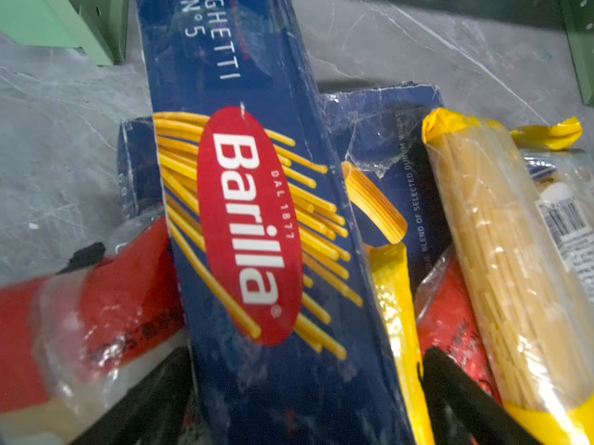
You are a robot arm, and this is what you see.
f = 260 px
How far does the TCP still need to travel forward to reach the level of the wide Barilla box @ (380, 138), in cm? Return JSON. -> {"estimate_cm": 11.2}
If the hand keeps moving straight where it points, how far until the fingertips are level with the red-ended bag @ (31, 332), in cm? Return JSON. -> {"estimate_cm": 0.5}
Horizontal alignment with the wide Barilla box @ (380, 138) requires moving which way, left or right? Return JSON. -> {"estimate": "right"}
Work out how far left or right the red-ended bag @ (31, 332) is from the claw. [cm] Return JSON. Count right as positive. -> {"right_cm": -9.8}
